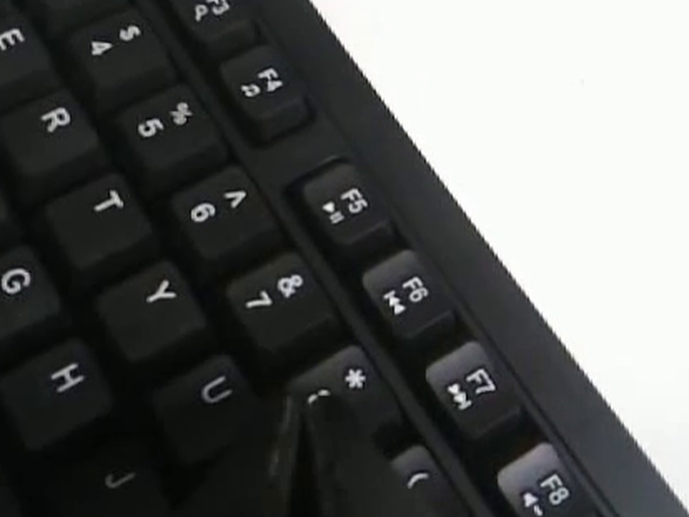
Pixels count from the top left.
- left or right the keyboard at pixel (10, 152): Left
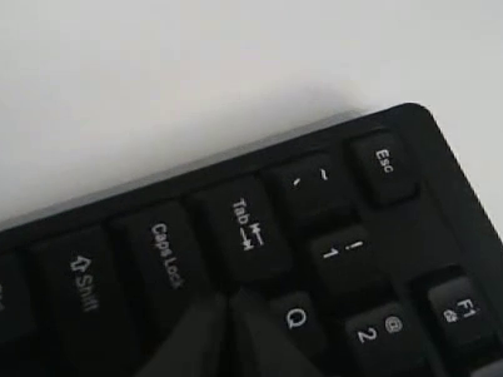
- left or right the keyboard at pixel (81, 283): Left
